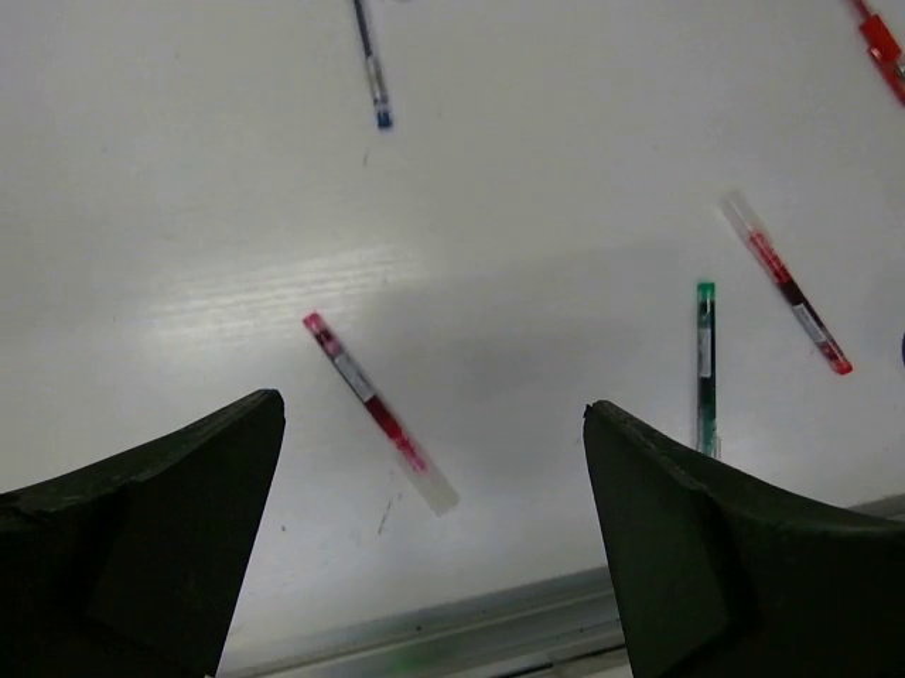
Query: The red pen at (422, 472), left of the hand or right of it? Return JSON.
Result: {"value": "left"}
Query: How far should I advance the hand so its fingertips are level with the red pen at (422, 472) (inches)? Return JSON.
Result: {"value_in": 2.7}
